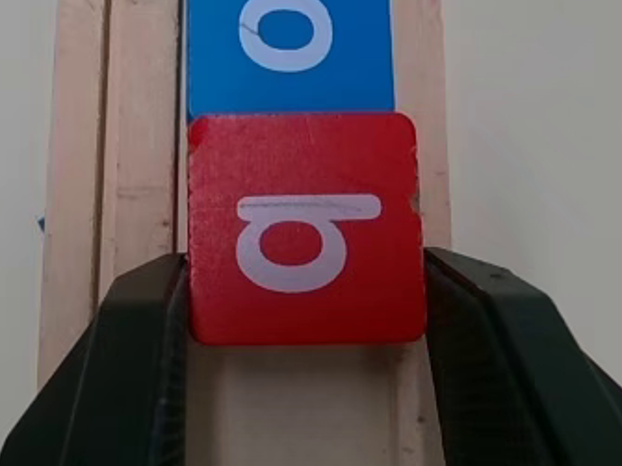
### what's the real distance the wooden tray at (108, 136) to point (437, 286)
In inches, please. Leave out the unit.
2

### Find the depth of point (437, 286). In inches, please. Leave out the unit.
4

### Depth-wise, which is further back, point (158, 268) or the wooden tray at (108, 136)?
wooden tray at (108, 136)

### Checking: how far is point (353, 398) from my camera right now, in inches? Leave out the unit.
4

